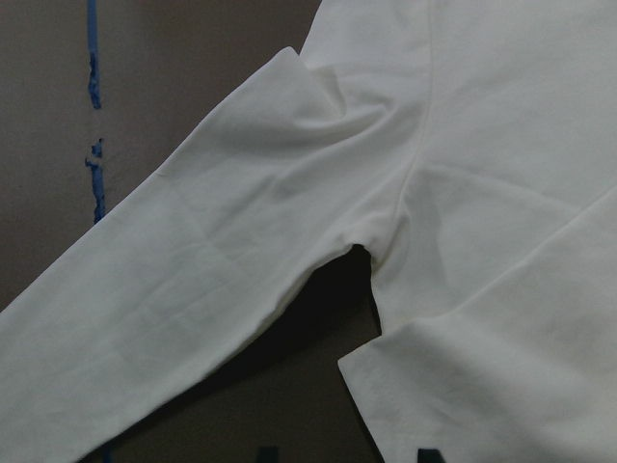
(1) Find the depth of the spot at (377, 232). A rough figure will do.
Solution: 24 centimeters
(2) please estimate depth for the spot at (567, 400)
A rough figure will do.
Solution: 19 centimeters
(3) Camera distance of the spot at (196, 142)? A rough figure will do.
Solution: 30 centimeters
(4) Tell which is farther away: the spot at (19, 14) or the spot at (351, 424).
Solution: The spot at (19, 14)
